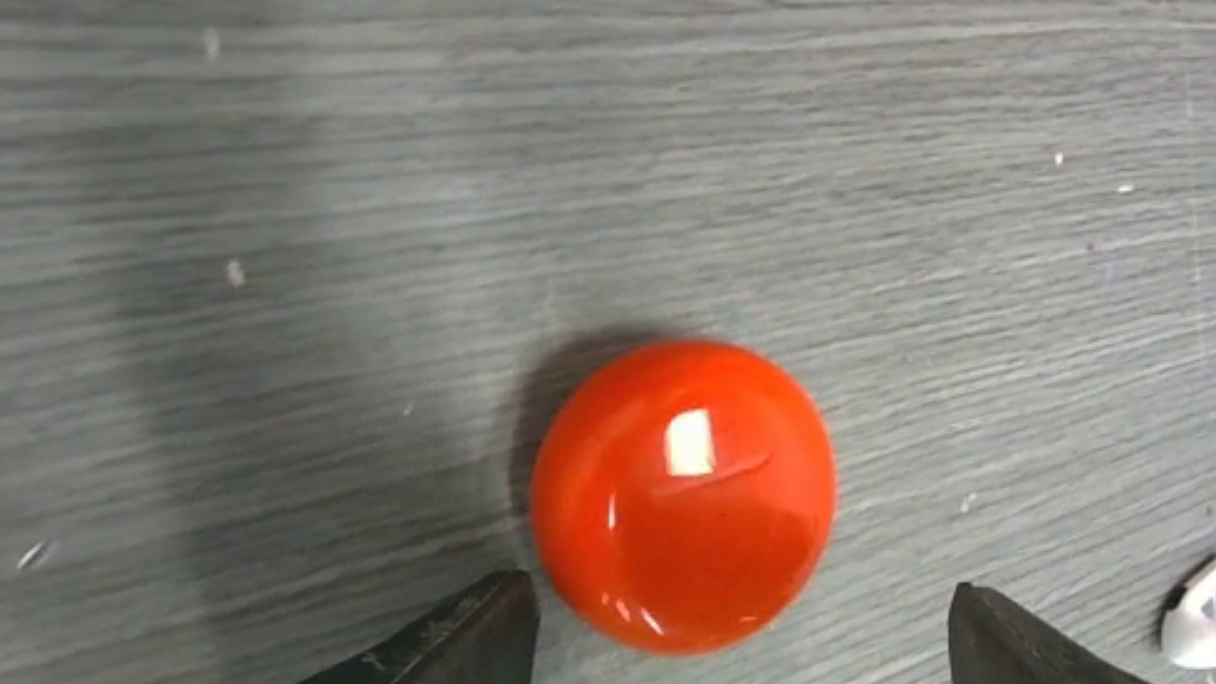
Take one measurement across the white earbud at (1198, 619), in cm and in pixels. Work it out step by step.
Physical size ≈ 2.4 cm
Opposite edges: (1197, 668), (1200, 571)
Size in the image = √((1200 − 1197)² + (668 − 571)²) = 97 px
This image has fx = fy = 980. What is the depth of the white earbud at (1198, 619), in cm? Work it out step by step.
Depth = focal length × physical size ÷ size in the image = 980 × 2.4 ÷ 97 = 24.2 cm
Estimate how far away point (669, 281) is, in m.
0.155
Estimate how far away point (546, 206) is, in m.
0.143
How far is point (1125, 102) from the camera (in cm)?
20.2
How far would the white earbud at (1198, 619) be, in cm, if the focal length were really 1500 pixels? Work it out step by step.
Depth = focal length × physical size ÷ size in the image = 1500 × 2.4 ÷ 97 = 37.1 cm
